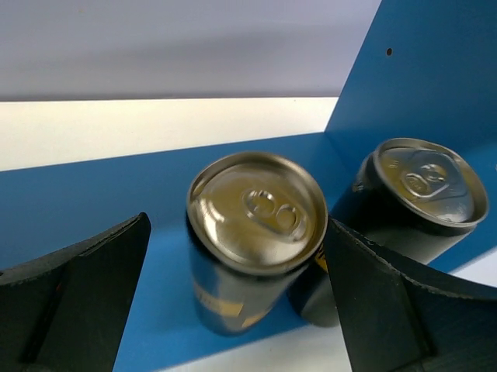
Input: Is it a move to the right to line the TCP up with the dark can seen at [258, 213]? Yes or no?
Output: yes
